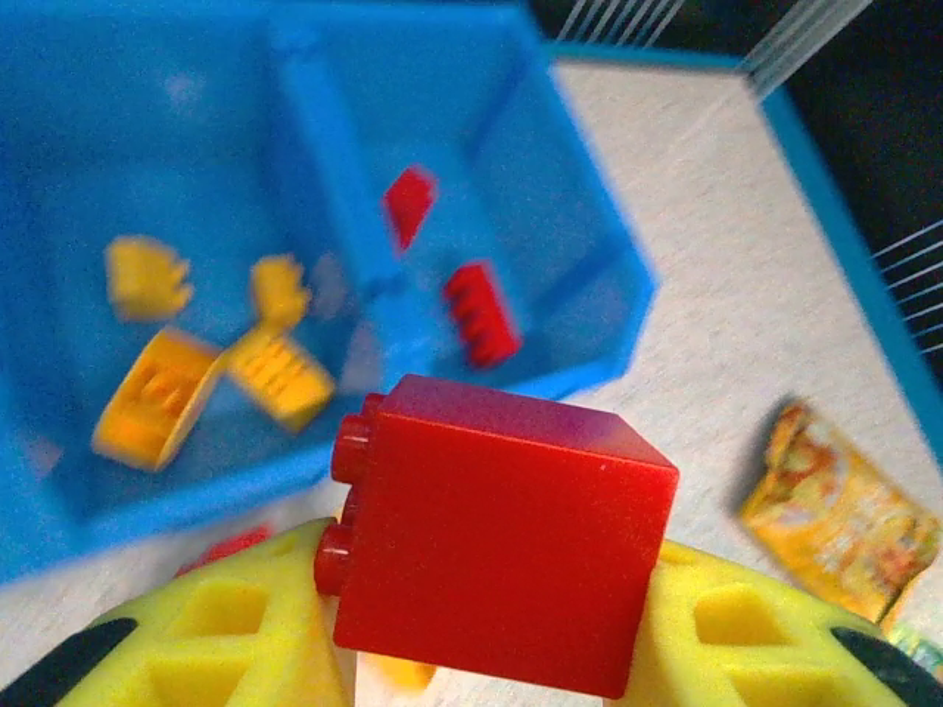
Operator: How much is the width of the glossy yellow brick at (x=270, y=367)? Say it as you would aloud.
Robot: Four centimetres.
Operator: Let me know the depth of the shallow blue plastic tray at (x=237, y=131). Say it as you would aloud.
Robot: Thirty-four centimetres.
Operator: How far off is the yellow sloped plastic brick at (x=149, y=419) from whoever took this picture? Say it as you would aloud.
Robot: Twenty-seven centimetres.
